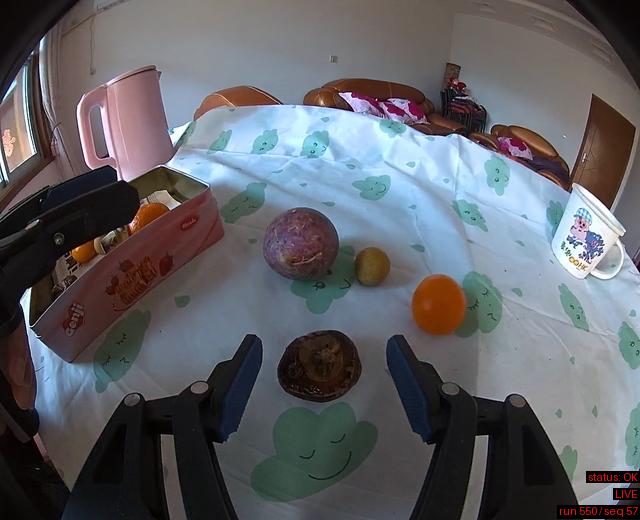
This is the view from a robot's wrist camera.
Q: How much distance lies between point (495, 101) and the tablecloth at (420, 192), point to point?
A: approx. 432.0 centimeters
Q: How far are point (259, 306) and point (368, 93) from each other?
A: approx. 294.1 centimeters
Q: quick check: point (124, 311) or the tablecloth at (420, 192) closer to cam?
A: point (124, 311)
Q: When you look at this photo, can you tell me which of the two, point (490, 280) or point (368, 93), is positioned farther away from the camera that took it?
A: point (368, 93)
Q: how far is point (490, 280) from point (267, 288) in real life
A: approx. 17.7 centimeters
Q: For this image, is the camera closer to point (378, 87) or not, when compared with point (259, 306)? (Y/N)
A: N
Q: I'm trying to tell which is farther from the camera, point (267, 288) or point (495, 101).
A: point (495, 101)
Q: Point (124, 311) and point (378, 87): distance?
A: approx. 319.2 centimeters
